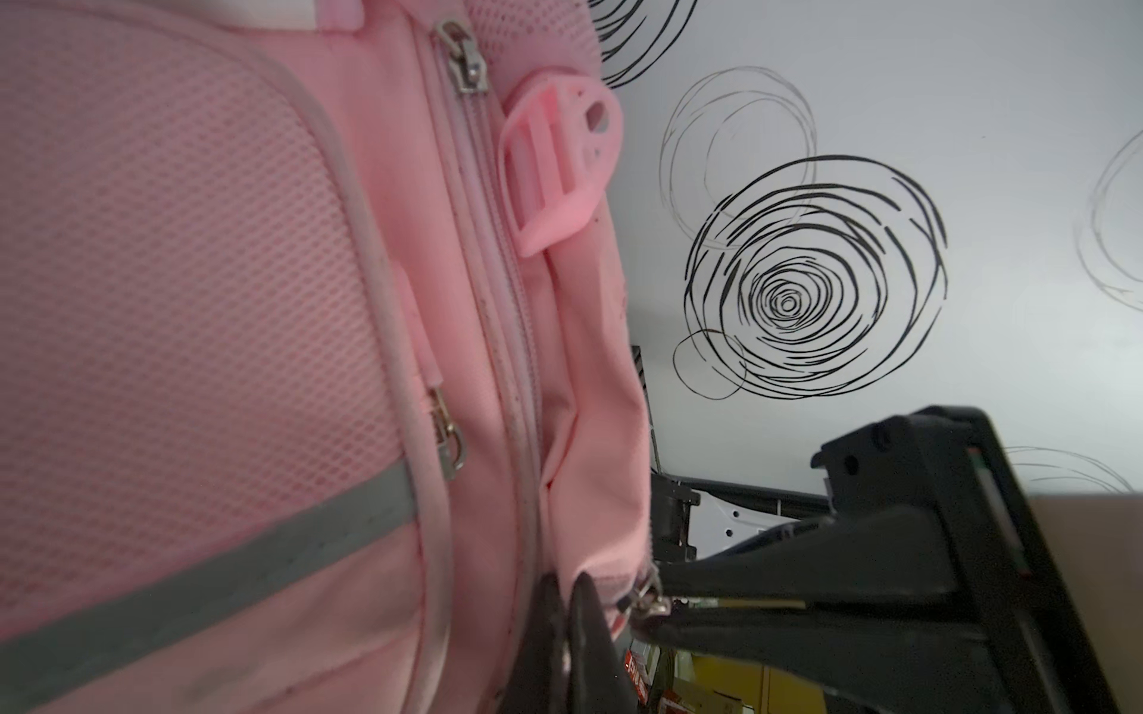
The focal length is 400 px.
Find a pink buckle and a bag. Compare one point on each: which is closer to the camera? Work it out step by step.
Pink buckle: pixel (553, 189), depth: about 9.2 cm
Bag: pixel (291, 323), depth: about 7.1 cm
Depths: 7.1 < 9.2
Closer: bag
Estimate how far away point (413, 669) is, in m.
0.096
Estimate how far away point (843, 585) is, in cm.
10.0
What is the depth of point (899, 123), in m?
0.433
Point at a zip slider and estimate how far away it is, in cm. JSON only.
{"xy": [466, 60], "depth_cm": 8.8}
